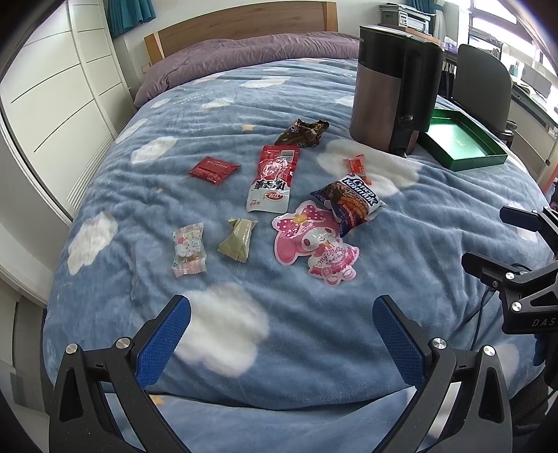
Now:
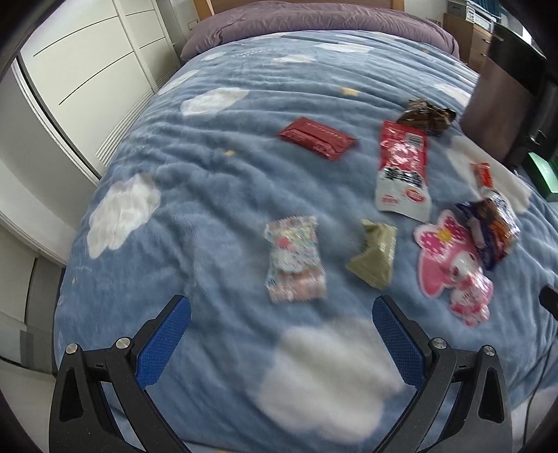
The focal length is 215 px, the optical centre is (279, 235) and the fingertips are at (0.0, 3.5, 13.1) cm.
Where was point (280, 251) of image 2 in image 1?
[178, 245]
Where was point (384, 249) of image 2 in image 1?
[237, 234]
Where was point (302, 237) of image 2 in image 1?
[192, 236]
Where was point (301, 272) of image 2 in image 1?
[192, 256]
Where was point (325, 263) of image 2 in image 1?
[207, 250]
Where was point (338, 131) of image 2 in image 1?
[227, 163]
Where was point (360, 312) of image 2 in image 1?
[230, 278]
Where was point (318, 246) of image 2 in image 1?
[202, 240]
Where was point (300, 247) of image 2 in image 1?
[190, 242]
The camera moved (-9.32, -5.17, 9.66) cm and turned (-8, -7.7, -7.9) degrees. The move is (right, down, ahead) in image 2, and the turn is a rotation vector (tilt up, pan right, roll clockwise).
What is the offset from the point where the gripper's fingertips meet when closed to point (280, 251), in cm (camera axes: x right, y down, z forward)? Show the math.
Match in image 1: (178, 245)
Lens distortion: too large to triangulate
Depth by eye ~ 17.2 cm
Right of the camera = (x - centre x) * depth / focal length = (280 - 279) * 17.2 / 215 = 0.1 cm
Down from the camera = (y - centre y) * depth / focal length = (251 - 235) * 17.2 / 215 = 1.3 cm
From the fingertips = (right, down, depth) - fingertips = (0.1, 1.3, 17.2) - (0.0, 3.5, 13.1) = (0.1, -2.2, 4.1) cm
Would the fingertips close on that exact spot? no
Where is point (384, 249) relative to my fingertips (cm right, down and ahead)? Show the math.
Match in image 1: (237, 234)
Lens distortion: too large to triangulate
Depth by eye ~ 15.5 cm
Right of the camera ~ 8.2 cm
Down from the camera ~ 1.1 cm
From the fingertips = (right, down, depth) - fingertips = (8.2, 1.1, 15.5) - (0.0, 3.5, 13.1) = (8.2, -2.4, 2.4) cm
Would the fingertips close on that exact spot? no
